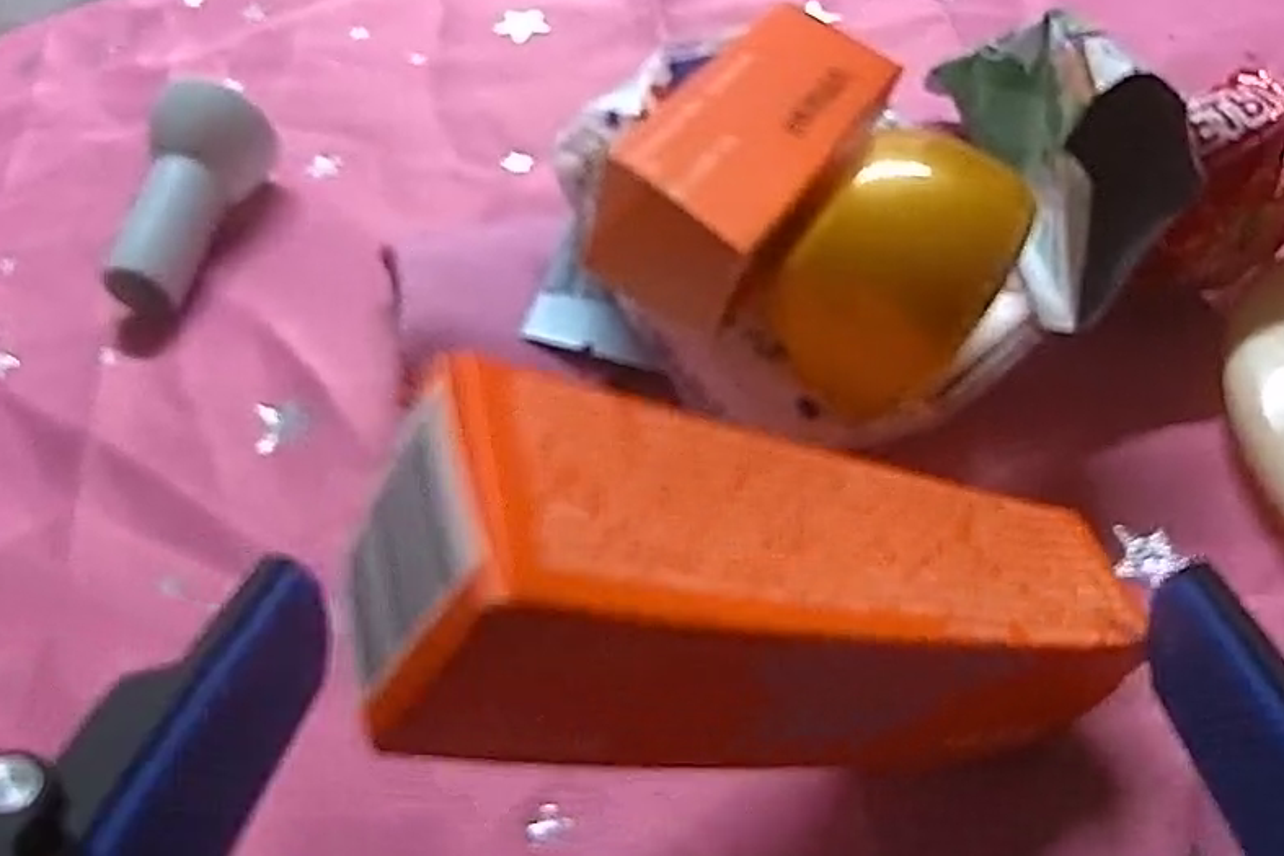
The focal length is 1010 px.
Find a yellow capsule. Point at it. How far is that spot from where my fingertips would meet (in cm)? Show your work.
Where the fingertips would meet: pixel (735, 564), depth ≈ 13.1 cm
Yellow capsule: pixel (901, 271), depth ≈ 12.6 cm
Ahead = object depth - fingertip depth = 12.6 - 13.1 = -0.5 cm
Right of the fingertips ≈ 2.1 cm
Down from the fingertips ≈ -3.9 cm
Distance = sqrt(ahead^2 + right^2 + down^2) = sqrt((-0.5)^2 + 2.1^2 + (-3.9)^2) = 4.5 cm
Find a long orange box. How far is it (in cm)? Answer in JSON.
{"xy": [721, 581], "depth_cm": 7.7}
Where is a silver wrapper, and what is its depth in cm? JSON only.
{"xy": [1064, 157], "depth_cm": 13.7}
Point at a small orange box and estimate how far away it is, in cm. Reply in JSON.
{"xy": [738, 173], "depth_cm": 13.3}
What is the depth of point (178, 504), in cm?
15.7
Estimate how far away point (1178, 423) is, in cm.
16.1
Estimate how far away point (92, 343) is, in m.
0.186
